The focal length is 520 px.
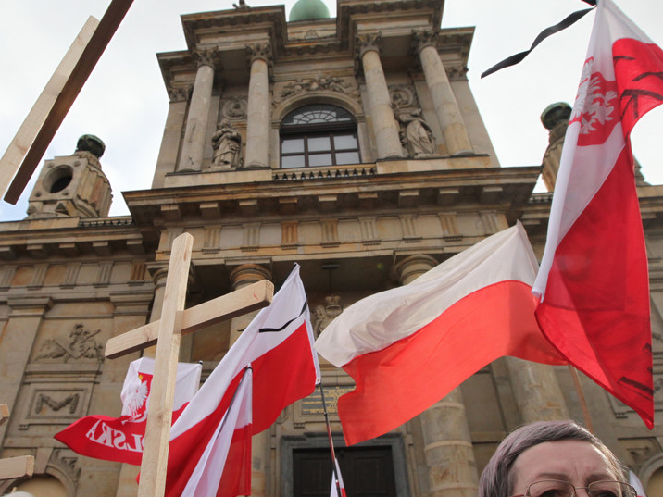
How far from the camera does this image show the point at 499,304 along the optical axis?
4.91 metres

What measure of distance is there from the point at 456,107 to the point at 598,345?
40.6ft

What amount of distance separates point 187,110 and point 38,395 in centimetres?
1016

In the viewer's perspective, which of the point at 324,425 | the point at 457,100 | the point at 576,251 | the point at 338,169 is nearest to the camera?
the point at 576,251

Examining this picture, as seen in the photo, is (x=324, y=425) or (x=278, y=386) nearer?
(x=278, y=386)

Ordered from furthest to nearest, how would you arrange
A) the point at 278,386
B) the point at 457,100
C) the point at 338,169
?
the point at 457,100 → the point at 338,169 → the point at 278,386

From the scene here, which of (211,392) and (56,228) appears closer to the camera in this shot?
(211,392)

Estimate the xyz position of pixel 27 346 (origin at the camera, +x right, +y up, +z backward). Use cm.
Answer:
(-705, -228, -1127)

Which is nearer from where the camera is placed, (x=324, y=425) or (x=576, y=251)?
(x=576, y=251)

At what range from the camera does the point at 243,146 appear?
15.2 m

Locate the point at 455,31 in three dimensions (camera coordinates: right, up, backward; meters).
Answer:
(4.10, 7.38, -18.16)

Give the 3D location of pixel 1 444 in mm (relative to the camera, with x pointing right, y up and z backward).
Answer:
(-6685, -3987, -9814)

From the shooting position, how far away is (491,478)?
7.12 feet

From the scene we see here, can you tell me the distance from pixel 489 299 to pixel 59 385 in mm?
9804

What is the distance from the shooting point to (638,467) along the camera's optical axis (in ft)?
33.7

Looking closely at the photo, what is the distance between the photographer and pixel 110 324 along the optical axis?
1190cm

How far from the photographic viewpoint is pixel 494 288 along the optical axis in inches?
194

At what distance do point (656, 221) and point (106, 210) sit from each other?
1610 cm

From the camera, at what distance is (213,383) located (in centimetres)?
422

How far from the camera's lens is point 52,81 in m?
2.11

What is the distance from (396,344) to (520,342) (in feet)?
3.55

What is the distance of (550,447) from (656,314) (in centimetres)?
1203

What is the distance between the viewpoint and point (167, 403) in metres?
2.89
